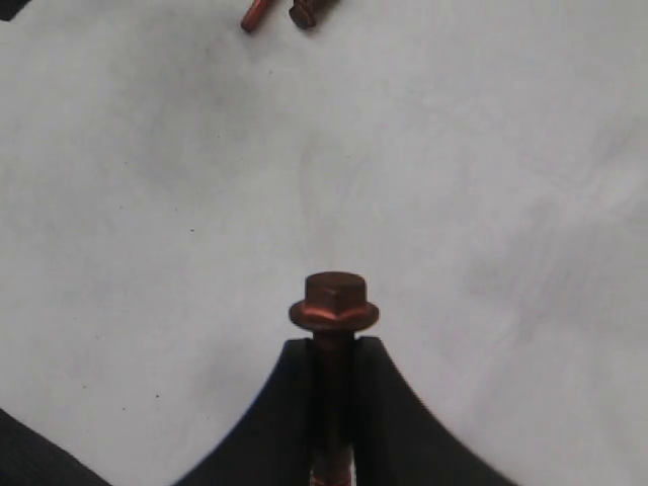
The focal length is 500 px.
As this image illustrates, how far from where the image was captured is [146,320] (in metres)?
0.319

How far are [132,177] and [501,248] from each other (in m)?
0.239

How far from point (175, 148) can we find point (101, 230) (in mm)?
71

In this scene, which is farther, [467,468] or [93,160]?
[93,160]

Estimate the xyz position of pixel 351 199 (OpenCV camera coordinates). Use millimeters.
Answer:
(13, -14, 315)

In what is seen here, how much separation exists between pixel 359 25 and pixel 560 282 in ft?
0.664

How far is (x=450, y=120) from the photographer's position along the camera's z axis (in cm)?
31.4

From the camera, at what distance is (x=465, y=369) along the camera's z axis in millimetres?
302

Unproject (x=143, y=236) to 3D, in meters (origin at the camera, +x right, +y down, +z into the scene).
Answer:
(-0.121, 0.009, 0.324)

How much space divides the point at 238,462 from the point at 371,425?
2.2cm

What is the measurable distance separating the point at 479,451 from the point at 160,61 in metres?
0.316

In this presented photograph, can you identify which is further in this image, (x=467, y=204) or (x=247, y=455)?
(x=467, y=204)

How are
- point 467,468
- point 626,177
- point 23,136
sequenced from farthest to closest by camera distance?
point 23,136, point 626,177, point 467,468

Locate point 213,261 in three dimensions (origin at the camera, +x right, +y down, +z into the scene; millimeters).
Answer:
(-75, 25, 319)

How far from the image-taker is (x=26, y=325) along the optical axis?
12.80 inches

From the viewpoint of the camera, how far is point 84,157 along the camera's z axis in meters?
0.332

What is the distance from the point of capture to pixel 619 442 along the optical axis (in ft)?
0.957

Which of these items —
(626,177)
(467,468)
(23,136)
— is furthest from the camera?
(23,136)

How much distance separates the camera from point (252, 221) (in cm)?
31.9

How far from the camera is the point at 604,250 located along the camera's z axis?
11.82 inches

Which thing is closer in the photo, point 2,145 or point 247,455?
point 247,455

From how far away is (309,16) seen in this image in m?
0.324

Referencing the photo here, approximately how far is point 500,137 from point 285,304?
0.555ft
